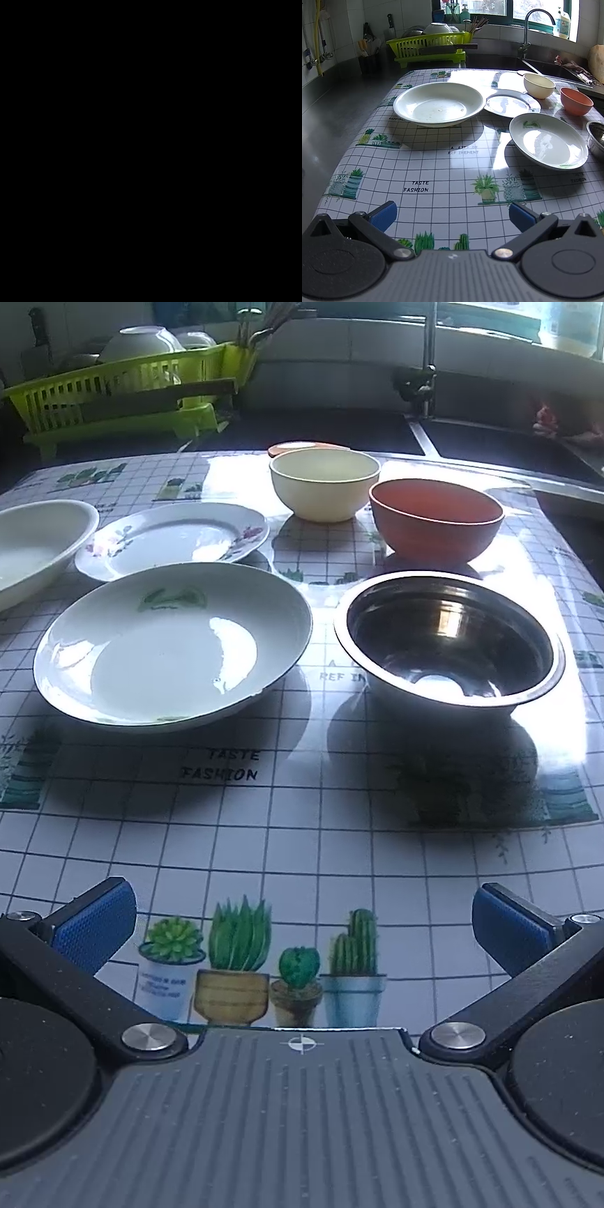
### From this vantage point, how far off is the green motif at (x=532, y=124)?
~36.4 centimetres

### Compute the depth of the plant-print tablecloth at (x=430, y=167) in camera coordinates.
~29.6 centimetres

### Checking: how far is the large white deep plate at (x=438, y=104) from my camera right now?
~45.7 centimetres

